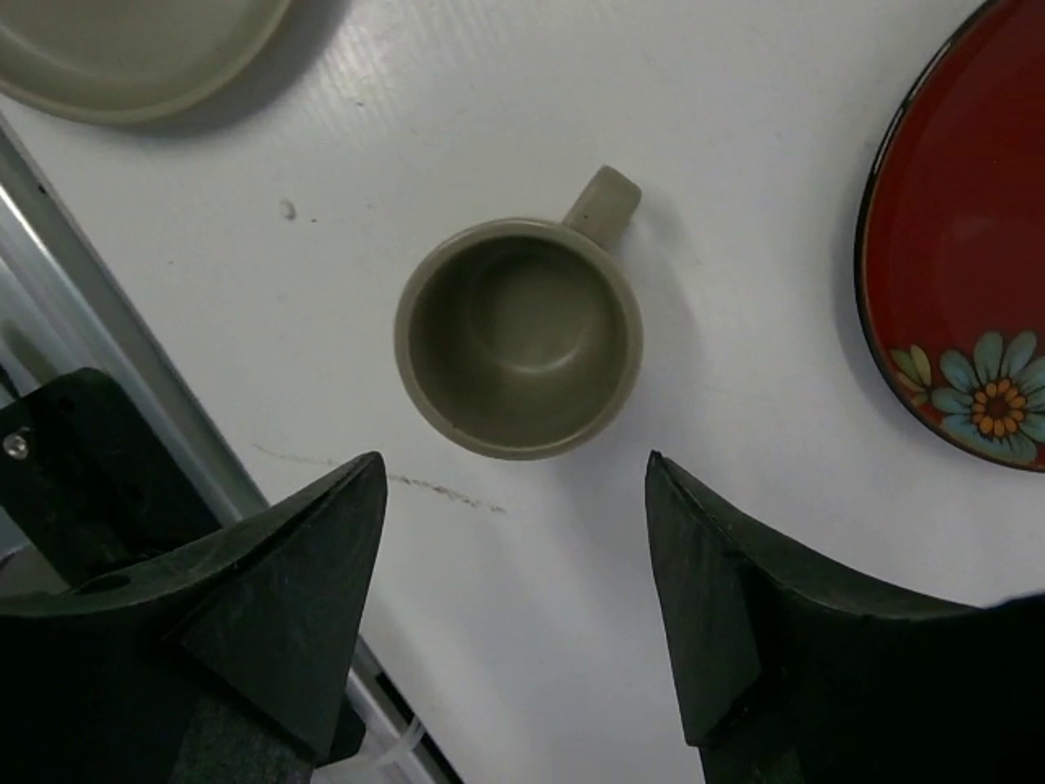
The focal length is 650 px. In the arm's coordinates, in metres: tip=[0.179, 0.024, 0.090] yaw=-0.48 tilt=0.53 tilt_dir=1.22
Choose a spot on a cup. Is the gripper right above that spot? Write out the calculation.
Cup: pixel (516, 319)
Spot straight below the gripper: (539, 365)
Offset right in the image: about -0.008 m
Offset up in the image: about 0.016 m
Image right, in the arm's axes = (cos(yaw), sin(yaw)) = (cos(-0.48), sin(-0.48)) = (0.887, -0.462)
Image up, in the arm's axes = (-sin(yaw), cos(yaw)) = (0.462, 0.887)
Move = offset right * image right + offset up * image up = -0.008 * (0.887, -0.462) + 0.016 * (0.462, 0.887) = (0.000, 0.018) m
New position = tip + move = (0.179, 0.024) + (0.000, 0.018) = (0.179, 0.042) m
Length of the move = sqrt(0.000^2 + 0.018^2) = 0.018 m
Lined up (within 0.02 m)? 0.018 < 0.02, so yes
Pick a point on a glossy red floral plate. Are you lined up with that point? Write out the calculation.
Glossy red floral plate: pixel (952, 216)
Spot straight below the gripper: (539, 365)
Offset right in the image: about 0.126 m
Offset up in the image: about 0.052 m
Image right, in the arm's axes = (cos(yaw), sin(yaw)) = (cos(-0.48), sin(-0.48)) = (0.887, -0.462)
Image up, in the arm's axes = (-sin(yaw), cos(yaw)) = (0.462, 0.887)
Move = offset right * image right + offset up * image up = 0.126 * (0.887, -0.462) + 0.052 * (0.462, 0.887) = (0.136, -0.012) m
New position = tip + move = (0.179, 0.024) + (0.136, -0.012) = (0.315, 0.012) m
Length of the move = sqrt(0.136^2 + (-0.012)^2) = 0.137 m
Lined up (within 0.02 m)? 0.137 >= 0.02, so no
